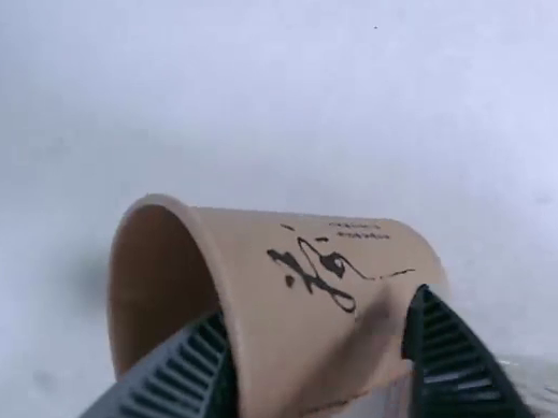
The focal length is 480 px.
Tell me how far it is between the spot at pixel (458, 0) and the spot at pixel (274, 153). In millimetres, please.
Approx. 111 millimetres
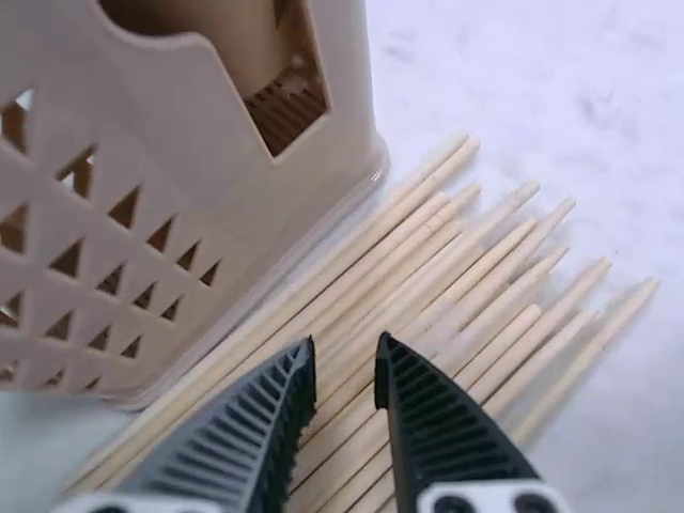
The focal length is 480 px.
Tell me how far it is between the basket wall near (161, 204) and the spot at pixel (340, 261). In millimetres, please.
Approx. 84 millimetres
